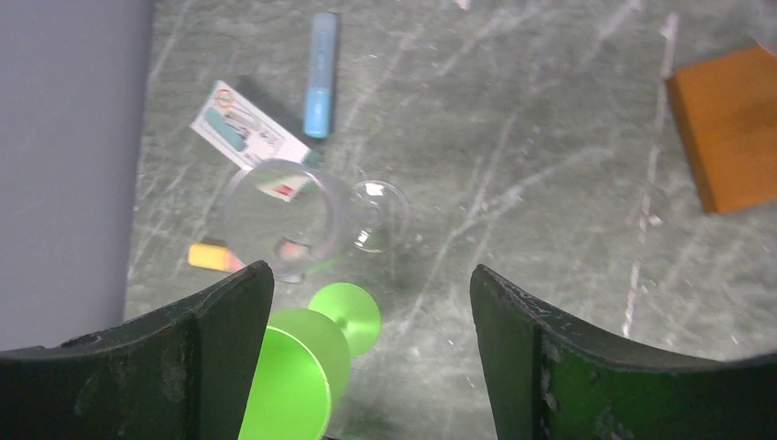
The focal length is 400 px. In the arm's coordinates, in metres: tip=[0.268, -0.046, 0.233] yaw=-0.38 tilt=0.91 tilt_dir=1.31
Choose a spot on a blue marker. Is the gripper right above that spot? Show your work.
Blue marker: pixel (324, 20)
Going straight down, the gripper lands at: (418, 245)
Gap right in the image ≈ -0.090 m
Gap up in the image ≈ 0.214 m
Image right, in the arm's axes = (cos(yaw), sin(yaw)) = (cos(-0.38), sin(-0.38)) = (0.929, -0.371)
Image up, in the arm's axes = (-sin(yaw), cos(yaw)) = (0.371, 0.929)
Move = gap right · image right + gap up · image up = -0.090 · (0.929, -0.371) + 0.214 · (0.371, 0.929) = (-0.004, 0.232) m
New position = tip + move = (0.268, -0.046) + (-0.004, 0.232) = (0.264, 0.186) m
Distance to move = √((-0.004)² + 0.232²) = 0.232 m
Lined up (within 0.02 m)? 0.232 ≥ 0.02, so no
